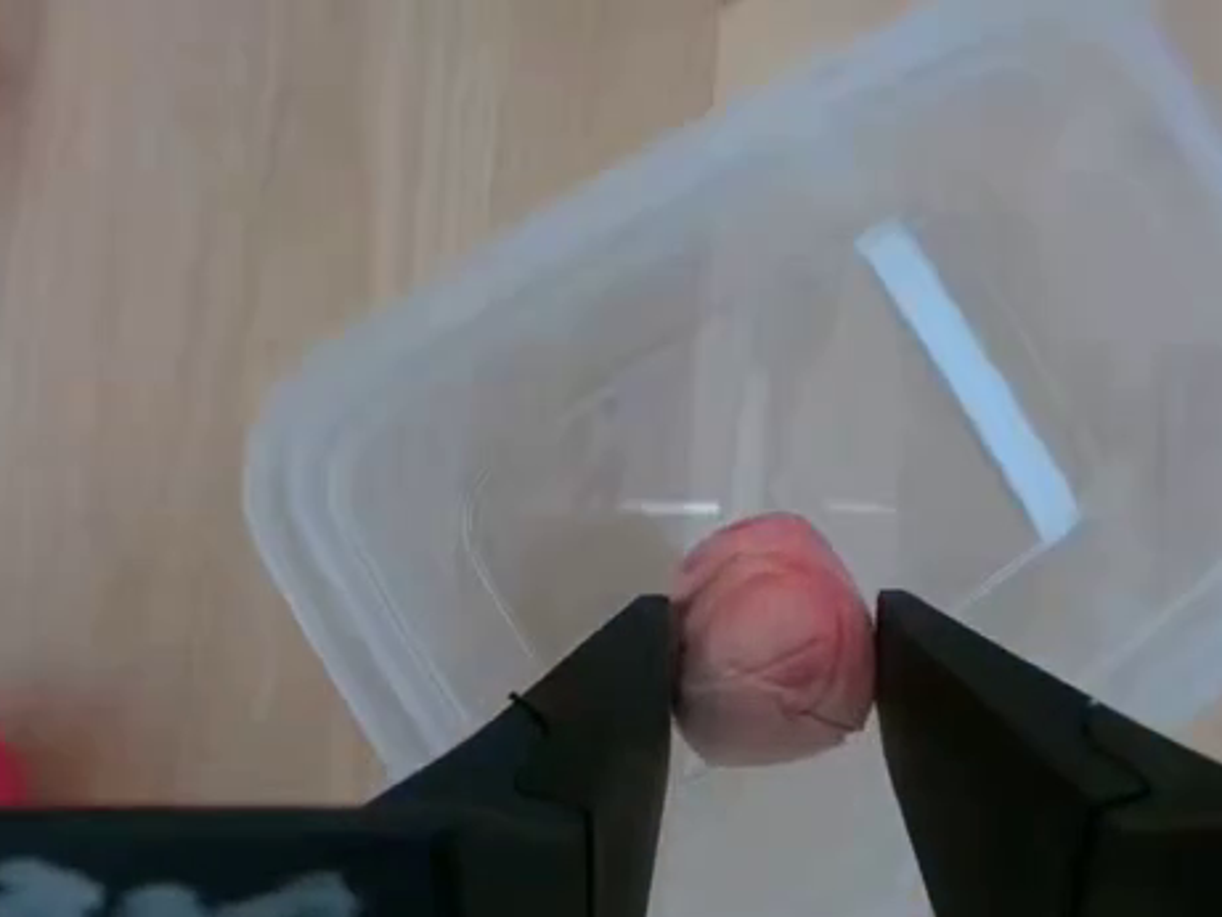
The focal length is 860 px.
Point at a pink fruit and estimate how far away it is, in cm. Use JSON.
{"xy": [775, 621], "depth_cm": 9.8}
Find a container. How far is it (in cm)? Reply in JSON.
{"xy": [929, 314], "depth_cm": 19.5}
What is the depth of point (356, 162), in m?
0.181
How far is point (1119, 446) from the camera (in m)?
0.198
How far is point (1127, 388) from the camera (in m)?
0.200
